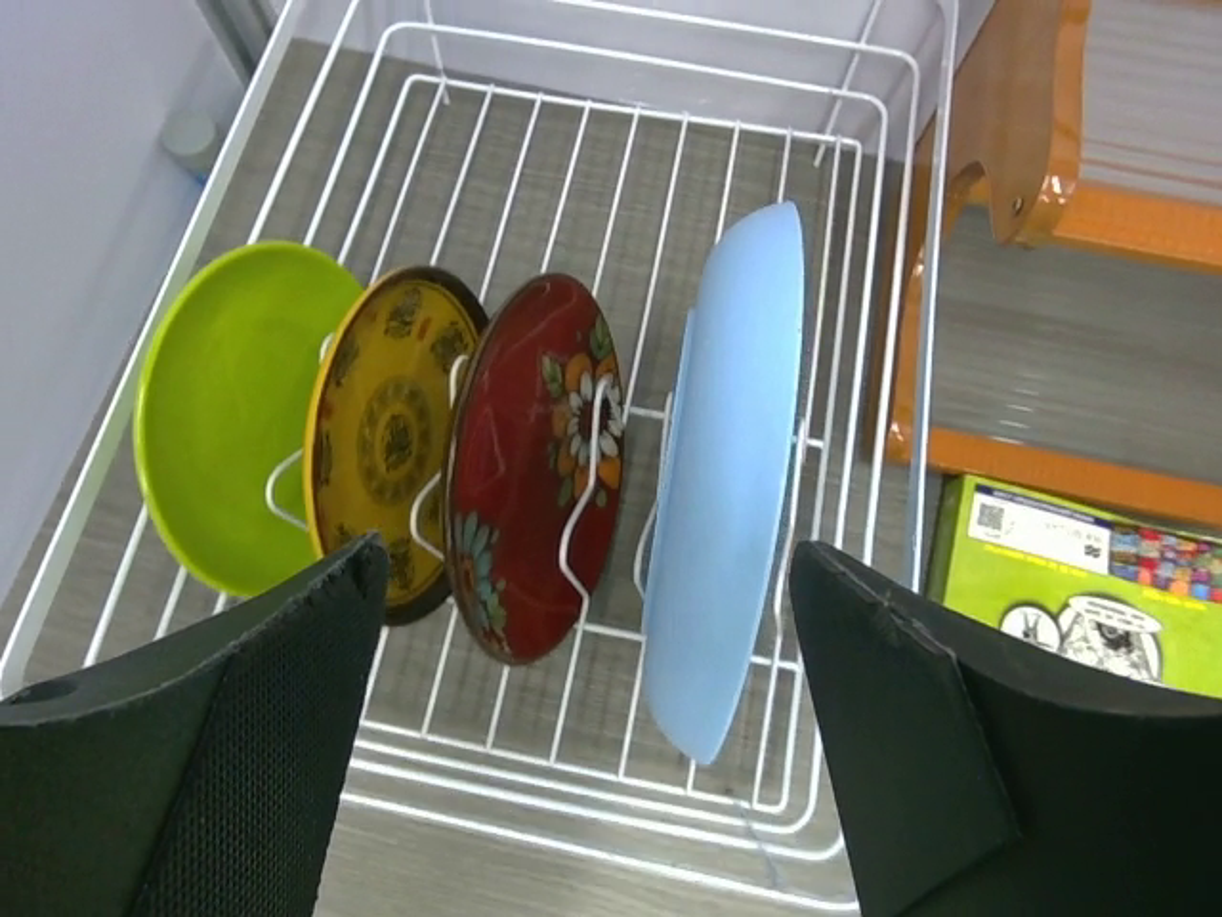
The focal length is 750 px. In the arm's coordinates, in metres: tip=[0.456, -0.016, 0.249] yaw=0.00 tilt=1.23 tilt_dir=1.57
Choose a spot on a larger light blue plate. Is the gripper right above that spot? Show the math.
Larger light blue plate: at (739, 363)
Going straight down, the gripper lands at: (596, 663)
Offset right in the image ~ 0.038 m
Offset up in the image ~ 0.057 m
Image right, in the arm's axes = (cos(yaw), sin(yaw)) = (cos(0.00), sin(0.00)) = (1.000, 0.000)
Image up, in the arm's axes = (-sin(yaw), cos(yaw)) = (0.000, 1.000)
Move = offset right * image right + offset up * image up = 0.038 * (1.000, 0.000) + 0.057 * (0.000, 1.000) = (0.038, 0.057) m
New position = tip + move = (0.456, -0.016) + (0.038, 0.057) = (0.494, 0.041) m
Length of the move = sqrt(0.038**2 + 0.057**2) = 0.069 m
Lined up (within 0.02 m)? 0.069 >= 0.02, so no
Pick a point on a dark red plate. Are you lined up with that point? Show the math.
Dark red plate: at (524, 411)
Going straight down, the gripper lands at: (596, 663)
Offset right in the image ~ -0.027 m
Offset up in the image ~ 0.081 m
Image right, in the arm's axes = (cos(yaw), sin(yaw)) = (cos(0.00), sin(0.00)) = (1.000, 0.000)
Image up, in the arm's axes = (-sin(yaw), cos(yaw)) = (0.000, 1.000)
Move = offset right * image right + offset up * image up = -0.027 * (1.000, 0.000) + 0.081 * (0.000, 1.000) = (-0.027, 0.081) m
New position = tip + move = (0.456, -0.016) + (-0.027, 0.081) = (0.429, 0.065) m
Length of the move = sqrt((-0.027)**2 + 0.081**2) = 0.085 m
Lined up (within 0.02 m)? 0.085 >= 0.02, so no
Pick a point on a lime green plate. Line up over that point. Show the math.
Lime green plate: at (231, 367)
Going straight down, the gripper lands at: (596, 663)
Offset right in the image ~ -0.140 m
Offset up in the image ~ 0.100 m
Image right, in the arm's axes = (cos(yaw), sin(yaw)) = (cos(0.00), sin(0.00)) = (1.000, 0.000)
Image up, in the arm's axes = (-sin(yaw), cos(yaw)) = (0.000, 1.000)
Move = offset right * image right + offset up * image up = -0.140 * (1.000, 0.000) + 0.100 * (0.000, 1.000) = (-0.140, 0.100) m
New position = tip + move = (0.456, -0.016) + (-0.140, 0.100) = (0.316, 0.084) m
Length of the move = sqrt((-0.140)**2 + 0.100**2) = 0.172 m
Lined up already (within 0.02 m)? 0.172 >= 0.02, so no
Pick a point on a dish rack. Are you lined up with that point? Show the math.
Dish rack: at (392, 157)
Going straight down, the gripper lands at: (596, 663)
Offset right in the image ~ -0.122 m
Offset up in the image ~ 0.290 m
Image right, in the arm's axes = (cos(yaw), sin(yaw)) = (cos(0.00), sin(0.00)) = (1.000, 0.000)
Image up, in the arm's axes = (-sin(yaw), cos(yaw)) = (0.000, 1.000)
Move = offset right * image right + offset up * image up = -0.122 * (1.000, 0.000) + 0.290 * (0.000, 1.000) = (-0.122, 0.290) m
New position = tip + move = (0.456, -0.016) + (-0.122, 0.290) = (0.334, 0.274) m
Length of the move = sqrt((-0.122)**2 + 0.290**2) = 0.315 m
Lined up (within 0.02 m)? 0.315 >= 0.02, so no
